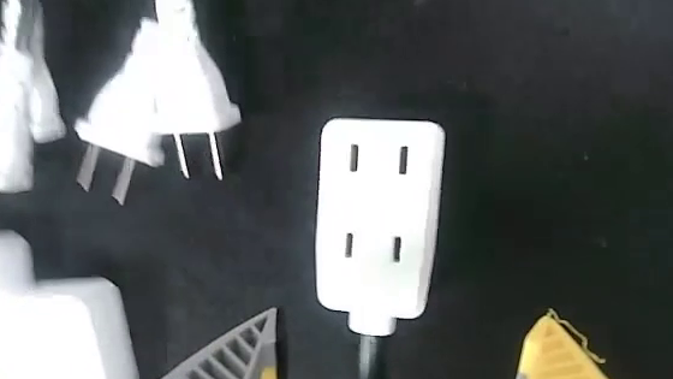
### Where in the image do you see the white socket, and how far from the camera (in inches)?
381,217, 5.4 inches

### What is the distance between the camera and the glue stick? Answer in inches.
Can't see any glue stick

